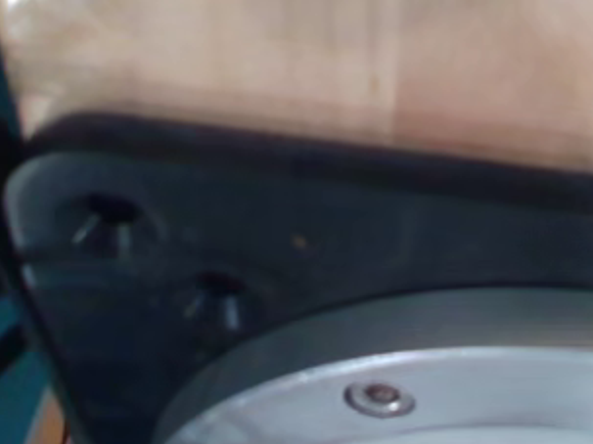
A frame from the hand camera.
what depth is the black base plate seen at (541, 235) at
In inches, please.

It's roughly 5 inches from the lens.

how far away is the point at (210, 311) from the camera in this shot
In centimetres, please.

About 15 centimetres from the camera.

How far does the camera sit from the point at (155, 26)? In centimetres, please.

It's 12 centimetres away.

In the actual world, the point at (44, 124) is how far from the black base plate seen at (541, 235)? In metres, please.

I'd say 0.06 metres.

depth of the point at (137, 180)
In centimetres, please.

Approximately 13 centimetres.

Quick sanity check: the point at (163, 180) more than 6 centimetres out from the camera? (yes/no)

yes

